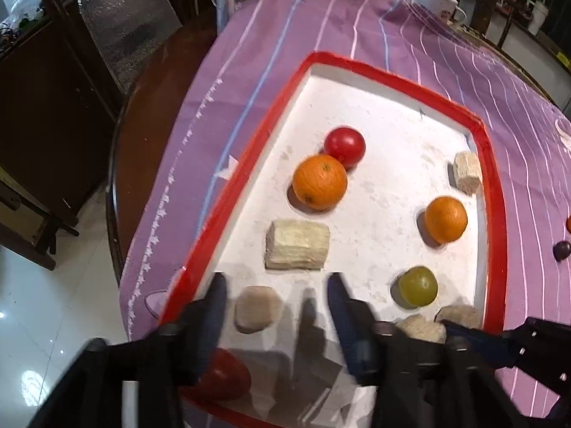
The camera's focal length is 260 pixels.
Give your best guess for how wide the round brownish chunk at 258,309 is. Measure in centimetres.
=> 2.8 cm
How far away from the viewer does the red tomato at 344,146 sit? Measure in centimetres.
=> 17.1 cm
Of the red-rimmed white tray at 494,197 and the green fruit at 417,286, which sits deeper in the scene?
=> The red-rimmed white tray
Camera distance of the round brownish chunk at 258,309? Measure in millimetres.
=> 140 mm
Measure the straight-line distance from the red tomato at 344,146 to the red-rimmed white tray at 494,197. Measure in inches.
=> 5.8 in
